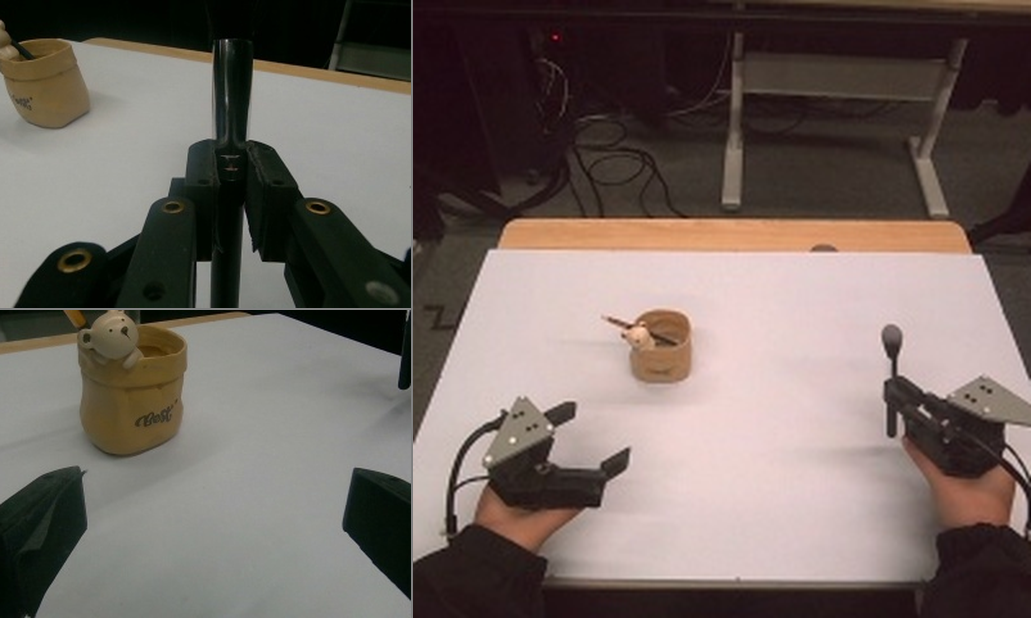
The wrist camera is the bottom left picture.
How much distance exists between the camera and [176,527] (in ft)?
0.580

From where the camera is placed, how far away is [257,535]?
0.598 ft

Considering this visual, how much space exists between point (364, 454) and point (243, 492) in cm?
13.5

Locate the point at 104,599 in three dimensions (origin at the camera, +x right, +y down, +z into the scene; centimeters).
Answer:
(-5.1, 6.9, 13.7)

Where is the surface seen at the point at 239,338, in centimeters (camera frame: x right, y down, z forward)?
(5.6, -20.8, 46.5)

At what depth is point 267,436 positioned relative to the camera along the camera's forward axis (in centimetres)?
26.7

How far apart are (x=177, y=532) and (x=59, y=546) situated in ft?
0.353

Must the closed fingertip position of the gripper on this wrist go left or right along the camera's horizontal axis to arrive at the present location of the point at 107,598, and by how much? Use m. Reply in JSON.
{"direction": "left", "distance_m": 0.053}

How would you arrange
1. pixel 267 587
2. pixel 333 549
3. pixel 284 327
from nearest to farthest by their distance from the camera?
pixel 267 587 → pixel 333 549 → pixel 284 327

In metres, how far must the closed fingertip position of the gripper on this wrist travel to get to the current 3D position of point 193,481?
0.097

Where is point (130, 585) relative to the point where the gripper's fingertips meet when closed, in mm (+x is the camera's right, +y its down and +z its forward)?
(-43, 58, 32)

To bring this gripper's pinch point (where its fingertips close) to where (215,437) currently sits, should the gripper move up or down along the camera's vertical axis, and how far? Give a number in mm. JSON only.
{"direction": "up", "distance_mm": 30}

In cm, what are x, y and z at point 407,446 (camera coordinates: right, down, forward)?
(19.8, -1.7, 28.6)

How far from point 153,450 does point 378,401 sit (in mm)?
288

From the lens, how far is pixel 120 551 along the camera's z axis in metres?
0.158

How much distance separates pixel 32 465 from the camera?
0.643 ft

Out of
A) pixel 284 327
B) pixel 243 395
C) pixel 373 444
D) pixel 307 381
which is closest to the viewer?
pixel 373 444

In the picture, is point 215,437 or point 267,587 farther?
point 215,437

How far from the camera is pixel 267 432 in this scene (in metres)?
0.270

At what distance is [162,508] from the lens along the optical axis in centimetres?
18.6

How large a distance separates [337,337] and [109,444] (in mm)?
514

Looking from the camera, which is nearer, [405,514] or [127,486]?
[405,514]

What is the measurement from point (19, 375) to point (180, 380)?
204 mm

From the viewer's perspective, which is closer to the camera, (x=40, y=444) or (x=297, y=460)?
(x=40, y=444)

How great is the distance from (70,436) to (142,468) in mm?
73

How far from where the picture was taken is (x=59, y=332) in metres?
1.465

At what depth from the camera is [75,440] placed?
22.5cm
